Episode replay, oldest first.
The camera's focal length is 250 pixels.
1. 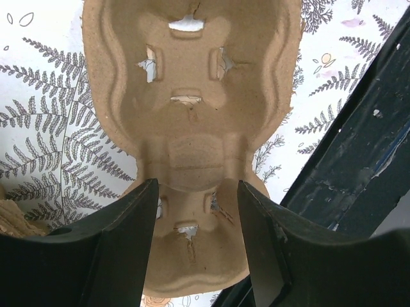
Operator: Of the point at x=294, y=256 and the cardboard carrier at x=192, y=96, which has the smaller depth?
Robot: That would be the point at x=294, y=256.
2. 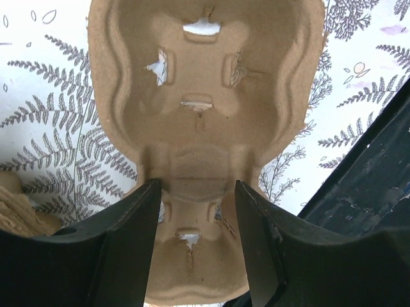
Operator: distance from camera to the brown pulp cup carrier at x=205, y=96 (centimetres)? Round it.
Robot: About 16 cm from the camera.
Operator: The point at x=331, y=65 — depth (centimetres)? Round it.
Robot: 17 cm, roughly.
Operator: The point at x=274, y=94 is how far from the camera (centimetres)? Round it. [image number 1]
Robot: About 14 cm.
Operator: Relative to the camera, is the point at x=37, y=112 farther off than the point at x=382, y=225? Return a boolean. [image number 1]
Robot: False
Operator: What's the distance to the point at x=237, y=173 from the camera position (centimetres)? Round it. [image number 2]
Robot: 14 cm, roughly.
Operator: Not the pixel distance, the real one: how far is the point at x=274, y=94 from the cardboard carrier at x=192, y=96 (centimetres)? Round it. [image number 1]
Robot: They're about 6 cm apart.
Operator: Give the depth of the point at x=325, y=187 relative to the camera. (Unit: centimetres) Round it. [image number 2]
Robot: Depth: 21 cm.
